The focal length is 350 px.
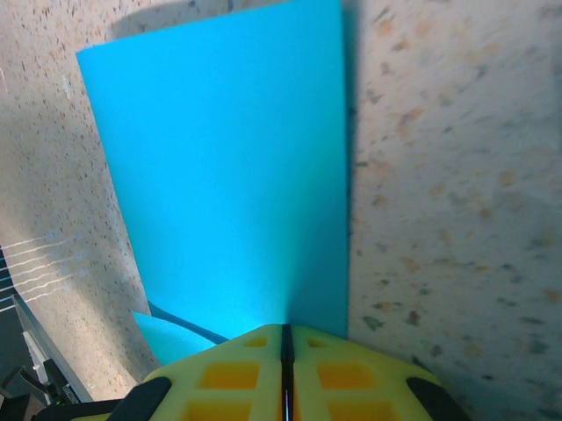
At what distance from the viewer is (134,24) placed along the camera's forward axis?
10.6 cm

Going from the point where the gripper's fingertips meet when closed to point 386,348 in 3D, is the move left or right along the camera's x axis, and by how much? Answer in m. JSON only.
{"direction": "right", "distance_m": 0.021}

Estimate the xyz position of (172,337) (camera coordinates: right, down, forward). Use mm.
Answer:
(-48, 54, 150)

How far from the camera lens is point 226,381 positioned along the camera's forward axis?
70 millimetres

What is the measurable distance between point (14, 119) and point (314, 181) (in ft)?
0.888

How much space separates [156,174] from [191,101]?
0.112 ft

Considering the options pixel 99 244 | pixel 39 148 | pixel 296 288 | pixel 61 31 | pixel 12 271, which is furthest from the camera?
pixel 12 271

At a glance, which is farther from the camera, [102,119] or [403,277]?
[102,119]

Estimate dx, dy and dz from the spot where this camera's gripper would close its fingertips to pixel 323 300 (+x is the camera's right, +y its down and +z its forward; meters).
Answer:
(0.008, -0.014, -0.012)

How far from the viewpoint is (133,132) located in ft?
0.377

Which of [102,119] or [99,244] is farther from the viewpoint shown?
[99,244]

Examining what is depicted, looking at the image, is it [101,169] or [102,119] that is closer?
[102,119]

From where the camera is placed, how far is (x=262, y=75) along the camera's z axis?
0.239 feet

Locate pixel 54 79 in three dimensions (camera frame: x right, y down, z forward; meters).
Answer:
(-0.112, -0.066, 0.167)

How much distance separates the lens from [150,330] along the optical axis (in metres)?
0.166

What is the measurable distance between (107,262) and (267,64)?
0.524 feet

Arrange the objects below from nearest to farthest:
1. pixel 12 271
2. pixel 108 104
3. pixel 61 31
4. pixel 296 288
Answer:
1. pixel 296 288
2. pixel 108 104
3. pixel 61 31
4. pixel 12 271

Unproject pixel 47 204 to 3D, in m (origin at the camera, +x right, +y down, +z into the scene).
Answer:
(-0.169, -0.007, 0.246)

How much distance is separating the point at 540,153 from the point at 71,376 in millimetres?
493

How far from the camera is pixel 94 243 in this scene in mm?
194

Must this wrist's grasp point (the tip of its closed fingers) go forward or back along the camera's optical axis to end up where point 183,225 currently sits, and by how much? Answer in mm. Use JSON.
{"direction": "forward", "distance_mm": 21}

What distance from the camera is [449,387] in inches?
2.59

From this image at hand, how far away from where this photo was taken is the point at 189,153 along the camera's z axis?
9.9cm

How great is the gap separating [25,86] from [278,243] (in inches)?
8.28

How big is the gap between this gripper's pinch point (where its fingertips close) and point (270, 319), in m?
0.008

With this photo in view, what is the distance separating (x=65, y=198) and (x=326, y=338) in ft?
0.650

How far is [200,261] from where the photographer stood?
114 millimetres
